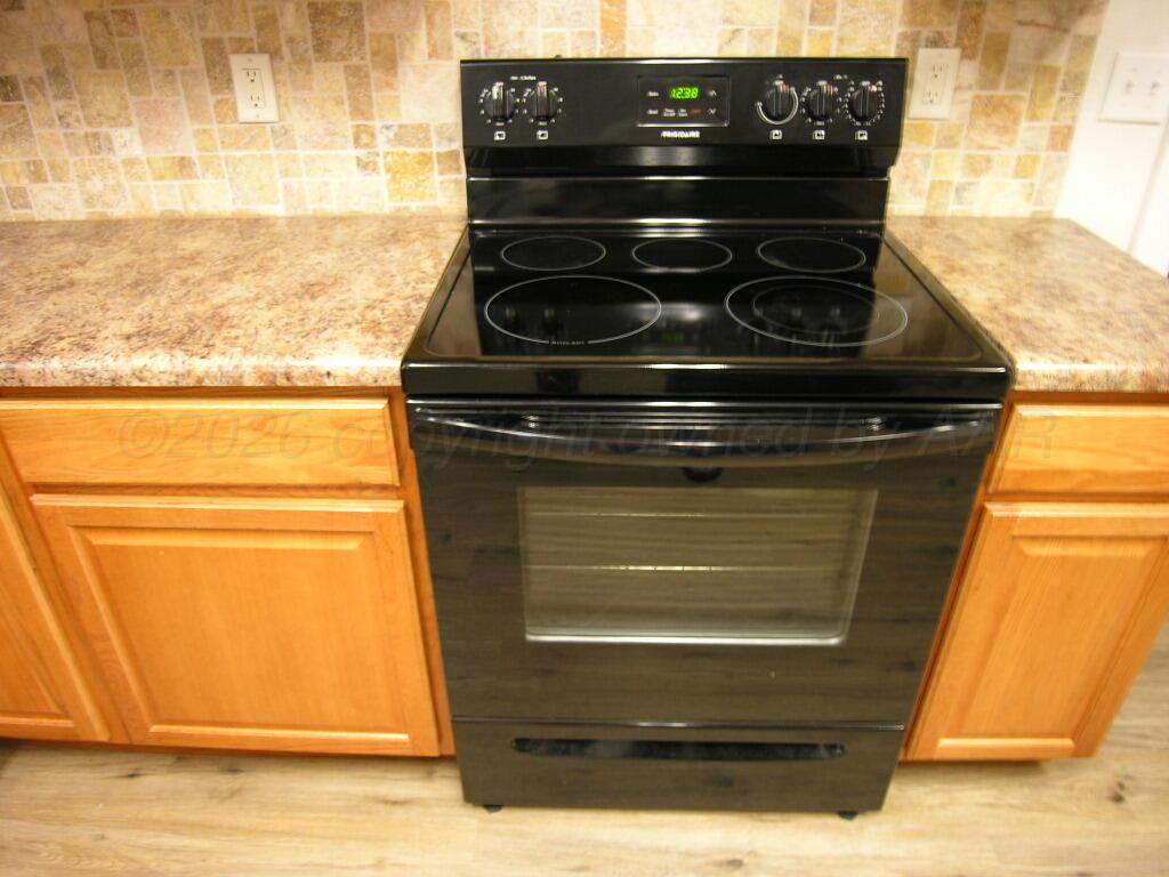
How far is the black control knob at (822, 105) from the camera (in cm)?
136.7
